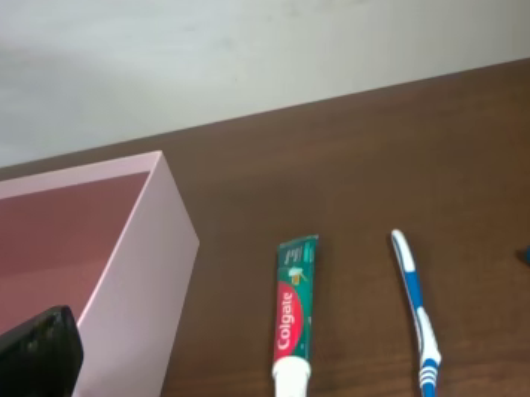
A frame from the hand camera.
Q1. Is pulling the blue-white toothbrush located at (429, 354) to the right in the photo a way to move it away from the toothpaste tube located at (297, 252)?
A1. yes

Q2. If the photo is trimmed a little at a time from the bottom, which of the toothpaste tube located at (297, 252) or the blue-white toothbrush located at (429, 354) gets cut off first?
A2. the blue-white toothbrush

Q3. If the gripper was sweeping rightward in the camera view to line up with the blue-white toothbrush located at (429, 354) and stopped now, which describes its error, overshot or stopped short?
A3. stopped short

